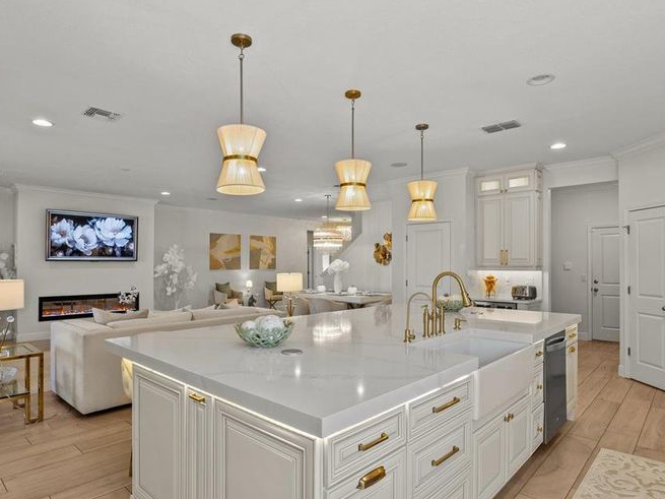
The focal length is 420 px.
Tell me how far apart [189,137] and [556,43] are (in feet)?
11.2

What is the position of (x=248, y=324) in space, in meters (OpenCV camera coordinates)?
(-0.43, 0.39, 2.12)

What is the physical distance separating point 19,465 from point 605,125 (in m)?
5.62

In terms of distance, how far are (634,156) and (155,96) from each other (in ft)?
16.5

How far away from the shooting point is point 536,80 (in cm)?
310

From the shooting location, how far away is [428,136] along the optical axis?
4446 mm

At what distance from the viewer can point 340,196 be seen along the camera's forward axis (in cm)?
316

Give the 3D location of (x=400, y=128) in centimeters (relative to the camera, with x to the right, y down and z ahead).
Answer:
(67, -118, 416)

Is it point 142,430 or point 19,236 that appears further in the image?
point 19,236

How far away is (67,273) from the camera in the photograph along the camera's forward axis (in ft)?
25.3

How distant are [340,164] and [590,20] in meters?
1.68

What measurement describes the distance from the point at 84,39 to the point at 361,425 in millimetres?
2643

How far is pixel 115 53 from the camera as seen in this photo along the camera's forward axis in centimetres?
267

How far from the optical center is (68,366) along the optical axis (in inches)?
150

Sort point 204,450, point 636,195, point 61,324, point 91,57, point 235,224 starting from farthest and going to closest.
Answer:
point 235,224
point 636,195
point 61,324
point 91,57
point 204,450

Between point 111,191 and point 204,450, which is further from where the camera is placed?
point 111,191

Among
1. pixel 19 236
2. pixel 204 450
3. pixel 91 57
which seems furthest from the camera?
pixel 19 236

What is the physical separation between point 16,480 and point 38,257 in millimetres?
5925

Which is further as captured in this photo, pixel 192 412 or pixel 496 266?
pixel 496 266

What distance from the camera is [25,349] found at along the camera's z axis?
12.2 feet

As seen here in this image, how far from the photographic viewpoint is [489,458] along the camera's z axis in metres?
2.12

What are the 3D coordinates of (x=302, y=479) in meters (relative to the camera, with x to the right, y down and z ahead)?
(-0.09, 0.71, 1.26)

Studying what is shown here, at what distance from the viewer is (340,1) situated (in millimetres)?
2156
